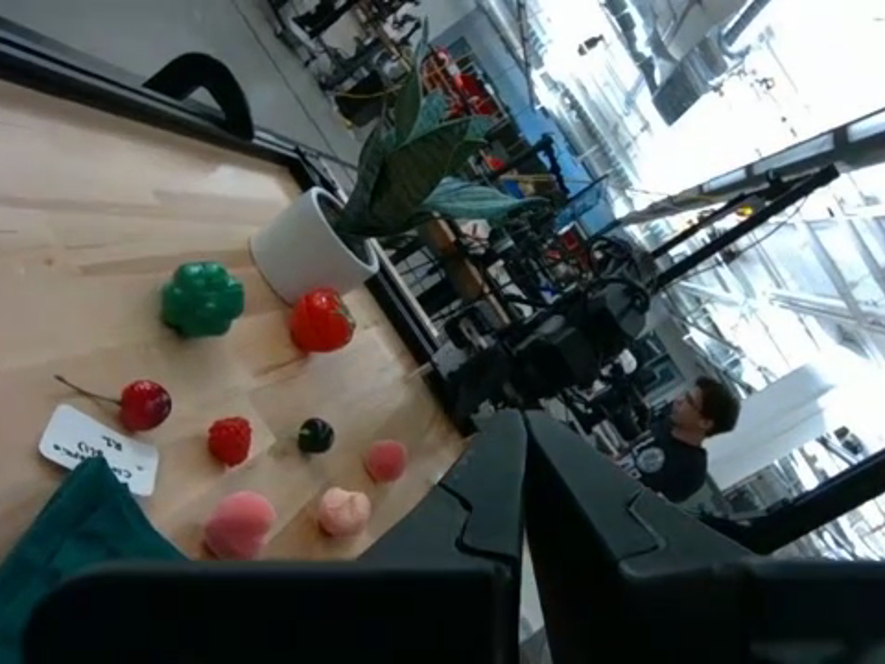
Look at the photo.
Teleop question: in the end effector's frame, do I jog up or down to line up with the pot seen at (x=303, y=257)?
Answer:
To aim directly at the pot seen at (x=303, y=257), the end effector must shift, in its own frame, down.
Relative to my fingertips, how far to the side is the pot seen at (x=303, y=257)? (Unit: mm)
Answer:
163 millimetres to the left.
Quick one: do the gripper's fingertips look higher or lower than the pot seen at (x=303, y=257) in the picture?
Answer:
The gripper's fingertips are lower in the picture.
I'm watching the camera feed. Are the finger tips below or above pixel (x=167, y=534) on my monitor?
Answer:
In the image, the finger tips are above pixel (x=167, y=534).
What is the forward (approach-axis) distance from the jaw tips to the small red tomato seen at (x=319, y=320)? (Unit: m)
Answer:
Close to 0.374 metres.
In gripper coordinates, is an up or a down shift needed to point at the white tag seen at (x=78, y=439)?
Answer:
To aim directly at the white tag seen at (x=78, y=439), the end effector must shift, in its own frame, down.
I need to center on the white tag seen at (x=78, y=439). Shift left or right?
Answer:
That's left.
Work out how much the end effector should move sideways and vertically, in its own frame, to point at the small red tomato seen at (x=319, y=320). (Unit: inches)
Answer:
The gripper should go 5.6 inches to the left and 3.9 inches down.
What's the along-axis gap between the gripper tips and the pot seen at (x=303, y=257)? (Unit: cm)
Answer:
Around 41.4 centimetres forward.
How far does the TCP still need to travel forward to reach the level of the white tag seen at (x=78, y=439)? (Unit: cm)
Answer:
The white tag seen at (x=78, y=439): 13.4 centimetres.
